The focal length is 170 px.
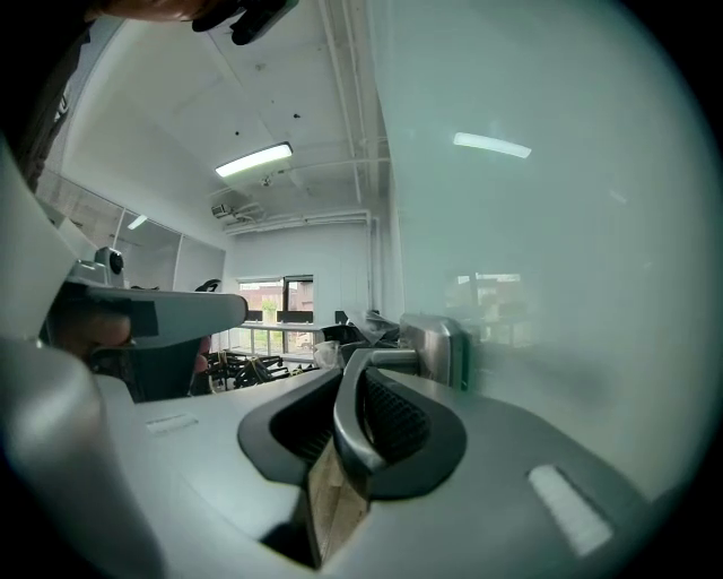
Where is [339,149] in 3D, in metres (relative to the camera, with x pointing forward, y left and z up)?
(2.440, 0.310, 2.331)

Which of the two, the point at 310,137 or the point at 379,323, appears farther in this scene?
the point at 310,137

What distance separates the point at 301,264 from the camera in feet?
11.790

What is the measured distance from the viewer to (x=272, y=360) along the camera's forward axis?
6.788ft

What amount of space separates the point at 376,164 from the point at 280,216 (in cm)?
223.8

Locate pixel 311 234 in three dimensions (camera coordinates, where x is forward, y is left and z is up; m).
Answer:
(3.602, 1.023, 1.157)

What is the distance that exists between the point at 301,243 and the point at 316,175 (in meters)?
1.473

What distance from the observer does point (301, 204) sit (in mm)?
3582

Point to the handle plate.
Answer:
(440, 338)

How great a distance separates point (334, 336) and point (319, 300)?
2049 millimetres

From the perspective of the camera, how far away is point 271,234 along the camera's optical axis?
3719 millimetres

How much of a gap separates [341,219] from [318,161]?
1.209 meters

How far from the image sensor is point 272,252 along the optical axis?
145.79 inches

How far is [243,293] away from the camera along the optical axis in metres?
3.817

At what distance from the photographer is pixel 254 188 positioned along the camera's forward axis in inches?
127.89

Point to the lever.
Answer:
[346,435]

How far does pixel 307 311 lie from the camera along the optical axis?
3415mm

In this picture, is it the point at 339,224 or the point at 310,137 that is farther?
the point at 339,224

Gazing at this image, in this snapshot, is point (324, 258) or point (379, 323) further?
point (324, 258)
